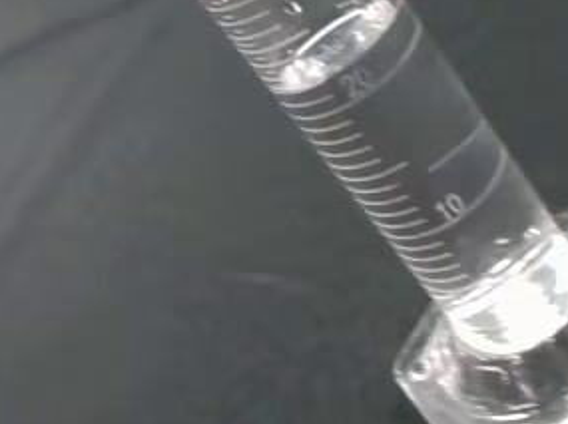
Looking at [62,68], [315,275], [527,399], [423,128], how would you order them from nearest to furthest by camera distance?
[423,128]
[527,399]
[315,275]
[62,68]

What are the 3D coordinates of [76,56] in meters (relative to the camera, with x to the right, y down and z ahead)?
(-0.090, -0.067, 0.531)

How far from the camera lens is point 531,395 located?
0.694ft

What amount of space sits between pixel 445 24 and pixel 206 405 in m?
0.14

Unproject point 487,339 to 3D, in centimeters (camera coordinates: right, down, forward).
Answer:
(3.6, 2.3, 21.5)

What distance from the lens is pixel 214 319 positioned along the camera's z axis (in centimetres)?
30.8

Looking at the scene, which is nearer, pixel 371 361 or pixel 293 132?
pixel 371 361

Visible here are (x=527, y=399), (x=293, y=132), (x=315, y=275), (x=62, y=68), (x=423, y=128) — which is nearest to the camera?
(x=423, y=128)

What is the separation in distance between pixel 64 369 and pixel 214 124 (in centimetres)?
10.0

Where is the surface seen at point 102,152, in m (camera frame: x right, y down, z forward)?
(-0.065, -0.021, 0.435)

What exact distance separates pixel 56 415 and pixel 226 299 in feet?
0.18

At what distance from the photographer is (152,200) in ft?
1.25

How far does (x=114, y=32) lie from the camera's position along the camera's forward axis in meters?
0.52

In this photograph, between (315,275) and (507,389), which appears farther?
(315,275)

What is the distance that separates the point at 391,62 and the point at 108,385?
16.0 cm

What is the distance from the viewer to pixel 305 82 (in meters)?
0.19

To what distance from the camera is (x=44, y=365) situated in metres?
0.34

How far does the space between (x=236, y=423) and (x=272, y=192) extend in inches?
3.40

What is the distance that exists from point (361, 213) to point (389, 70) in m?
0.12

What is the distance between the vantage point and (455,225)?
0.20 meters

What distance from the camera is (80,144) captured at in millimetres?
454

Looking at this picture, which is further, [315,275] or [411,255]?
[315,275]

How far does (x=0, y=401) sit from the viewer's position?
34.6 centimetres
